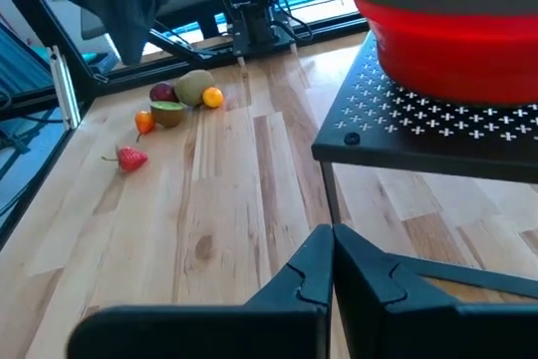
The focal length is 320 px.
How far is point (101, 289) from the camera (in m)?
0.313
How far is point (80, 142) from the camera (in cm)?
52.9
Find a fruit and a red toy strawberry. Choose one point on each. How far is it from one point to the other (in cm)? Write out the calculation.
Fruit: at (195, 81), depth: about 52.6 cm
Red toy strawberry: at (132, 159), depth: about 43.8 cm
Gap across the image: about 14.4 cm
Depth gap = 52.6 - 43.8 = 8.8 cm
Total distance = sqrt(gap across the image^2 + depth gap^2) = sqrt(14.4^2 + 8.8^2) = 16.9 cm
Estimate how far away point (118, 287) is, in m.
0.312
